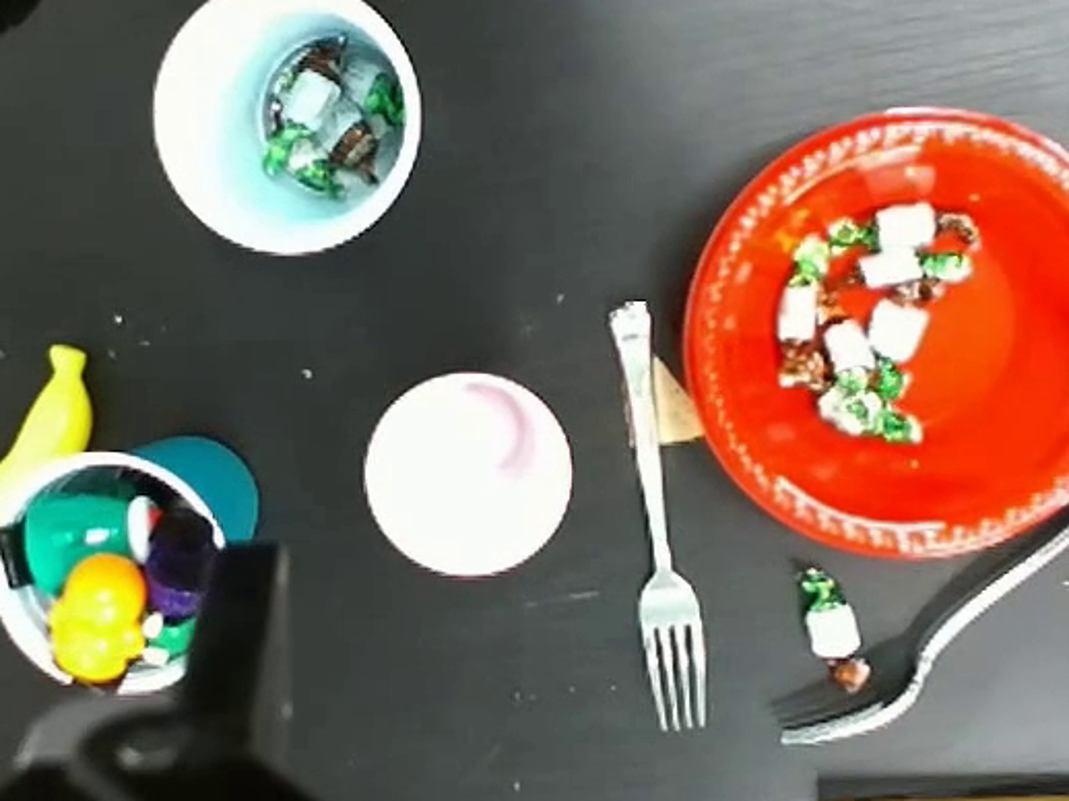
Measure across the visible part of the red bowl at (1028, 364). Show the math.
Physical size ≈ 17.8 cm
Opposite edges: (838, 128), (1002, 540)
Size in pixels = √((1002 - 838)² + (540 - 128)²) = 443 px
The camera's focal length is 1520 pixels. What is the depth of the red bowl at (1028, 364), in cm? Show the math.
Distance = focal length × physical size / size in pixels = 1520 × 17.8 / 443 = 61.1 cm
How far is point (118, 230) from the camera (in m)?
0.68
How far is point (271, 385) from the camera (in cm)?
68.7
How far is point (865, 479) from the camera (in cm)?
62.9
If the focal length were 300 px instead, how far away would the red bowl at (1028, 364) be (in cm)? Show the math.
Distance = focal length × physical size / size in pixels = 300 × 17.8 / 443 = 12.1 cm
